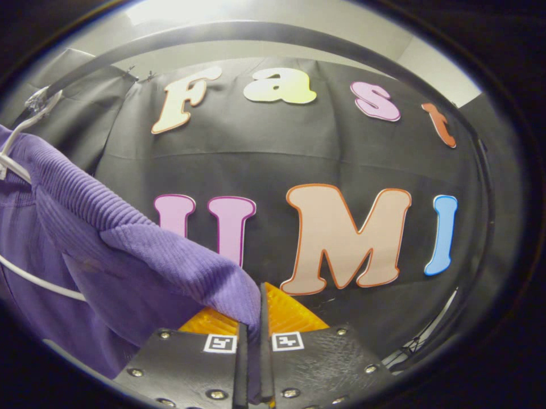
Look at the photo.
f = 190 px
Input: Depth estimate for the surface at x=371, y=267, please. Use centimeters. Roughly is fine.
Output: 39 centimeters
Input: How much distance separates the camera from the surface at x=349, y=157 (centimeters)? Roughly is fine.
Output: 44 centimeters
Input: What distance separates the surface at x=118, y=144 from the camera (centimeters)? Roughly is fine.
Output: 46 centimeters
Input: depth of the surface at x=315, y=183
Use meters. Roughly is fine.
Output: 0.39 meters
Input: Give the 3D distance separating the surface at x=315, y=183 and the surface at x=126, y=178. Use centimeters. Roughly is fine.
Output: 58 centimeters
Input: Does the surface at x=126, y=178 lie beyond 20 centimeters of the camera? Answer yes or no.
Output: yes
